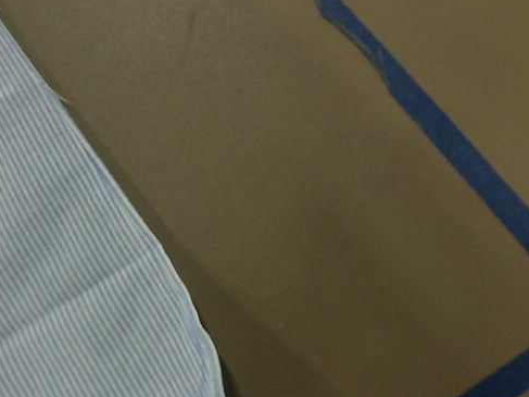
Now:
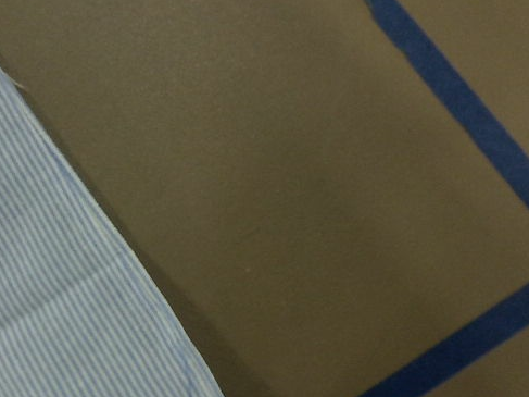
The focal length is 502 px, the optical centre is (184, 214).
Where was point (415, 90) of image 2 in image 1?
[431, 158]
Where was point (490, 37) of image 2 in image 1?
[500, 108]
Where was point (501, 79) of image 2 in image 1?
[511, 147]
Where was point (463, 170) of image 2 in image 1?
[478, 232]
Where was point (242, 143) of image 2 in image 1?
[272, 208]
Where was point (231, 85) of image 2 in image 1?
[261, 155]
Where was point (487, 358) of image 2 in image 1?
out of view
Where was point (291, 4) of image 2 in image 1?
[314, 80]
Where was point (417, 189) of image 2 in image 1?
[436, 250]
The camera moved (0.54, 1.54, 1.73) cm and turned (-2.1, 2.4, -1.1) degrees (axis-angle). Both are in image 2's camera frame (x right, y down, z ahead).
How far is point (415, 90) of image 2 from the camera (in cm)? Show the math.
Match in image 1: (431, 158)
Lens distortion: small
With the camera's turn undone = (431, 158) rotated by (2.1, -2.4, 1.1) degrees = (408, 145)
Parallax in y = 145 − 90 = 55 px
Pixels from centre = 145 − 214 = -69 px
Depth = (focal length × move down − pixels from centre × move ahead) / parallax = (502 × 1.54 − (-69) × 1.73) / 55 = (773.08 − (-119.37)) / 55 = 892.45 / 55 = 16.2 cm
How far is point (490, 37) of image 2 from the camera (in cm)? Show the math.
Match in image 1: (500, 108)
Lens distortion: small
With the camera's turn undone = (500, 108) rotated by (2.1, -2.4, 1.1) degrees = (476, 97)
Parallax in y = 97 − 37 = 60 px
Pixels from centre = 97 − 214 = -117 px
Depth = (focal length × move down − pixels from centre × move ahead) / parallax = (502 × 1.54 − (-117) × 1.73) / 60 = (773.08 − (-202.41)) / 60 = 975.49 / 60 = 16.3 cm
